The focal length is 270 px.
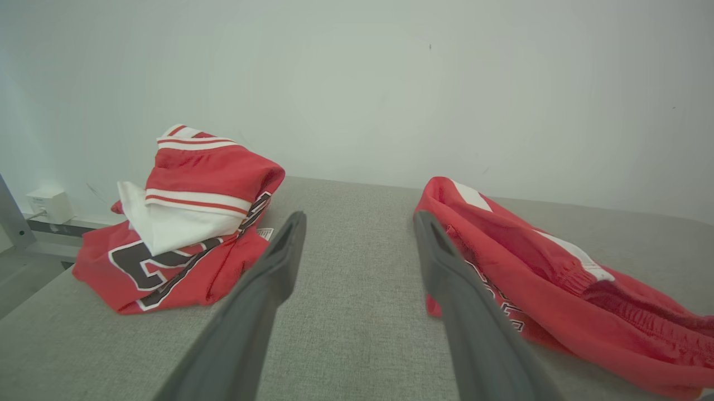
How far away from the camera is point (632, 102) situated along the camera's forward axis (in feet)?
1.809

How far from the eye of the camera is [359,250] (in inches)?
11.95

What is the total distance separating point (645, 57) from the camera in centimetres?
51.3

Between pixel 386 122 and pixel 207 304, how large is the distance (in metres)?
0.501

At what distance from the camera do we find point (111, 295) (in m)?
0.219

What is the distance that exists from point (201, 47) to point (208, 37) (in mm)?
26

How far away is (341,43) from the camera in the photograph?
0.535 meters

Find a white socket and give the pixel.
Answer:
(51,203)

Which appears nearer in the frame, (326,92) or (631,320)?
(631,320)

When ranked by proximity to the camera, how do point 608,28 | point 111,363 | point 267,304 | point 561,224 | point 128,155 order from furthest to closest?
1. point 128,155
2. point 608,28
3. point 561,224
4. point 111,363
5. point 267,304

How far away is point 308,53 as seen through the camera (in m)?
0.545

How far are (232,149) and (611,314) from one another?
370 millimetres

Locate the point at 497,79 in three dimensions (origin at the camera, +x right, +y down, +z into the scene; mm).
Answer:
(292, -278, 549)

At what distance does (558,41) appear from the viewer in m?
0.513

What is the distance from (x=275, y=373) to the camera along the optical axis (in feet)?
0.629

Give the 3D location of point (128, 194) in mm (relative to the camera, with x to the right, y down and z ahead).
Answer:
(-196, -17, 224)

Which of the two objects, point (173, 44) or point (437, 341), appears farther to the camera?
point (173, 44)

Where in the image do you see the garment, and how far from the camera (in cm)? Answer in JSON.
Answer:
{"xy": [530, 262], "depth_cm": 23.8}

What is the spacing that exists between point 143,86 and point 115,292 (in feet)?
1.901
